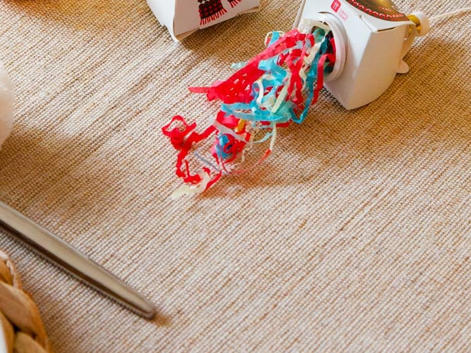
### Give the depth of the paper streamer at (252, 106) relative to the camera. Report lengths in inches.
21.4 inches

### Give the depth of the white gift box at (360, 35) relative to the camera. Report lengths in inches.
21.1 inches

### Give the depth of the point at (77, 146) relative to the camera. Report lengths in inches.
21.6 inches

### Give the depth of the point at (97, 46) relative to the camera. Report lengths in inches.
23.0 inches

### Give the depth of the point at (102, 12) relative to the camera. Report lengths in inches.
23.6 inches

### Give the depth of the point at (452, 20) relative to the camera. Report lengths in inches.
23.5 inches

